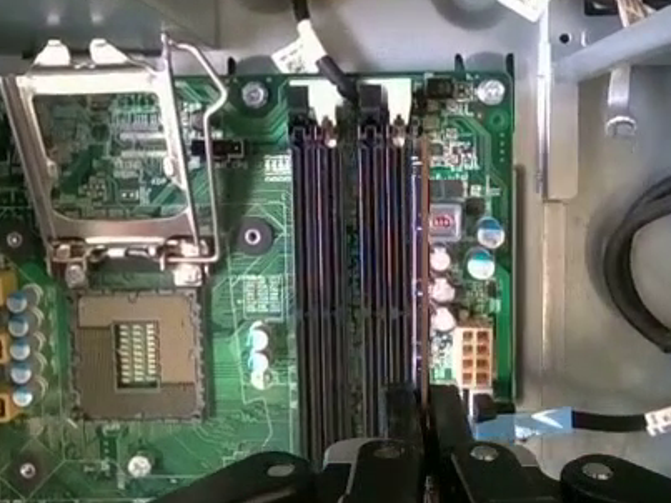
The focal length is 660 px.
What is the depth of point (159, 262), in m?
0.200
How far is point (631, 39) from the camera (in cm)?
13.7
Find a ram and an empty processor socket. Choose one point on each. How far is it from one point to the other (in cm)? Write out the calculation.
Ram: pixel (422, 295), depth ≈ 19.5 cm
Empty processor socket: pixel (135, 352), depth ≈ 20.5 cm
Difference across the image ≈ 9.1 cm
Depth difference = 20.5 - 19.5 = 1.0 cm
Total distance = sqrt(difference across the image^2 + depth difference^2) = sqrt(9.1^2 + 1.0^2) = 9.2 cm
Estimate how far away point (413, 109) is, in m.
0.192
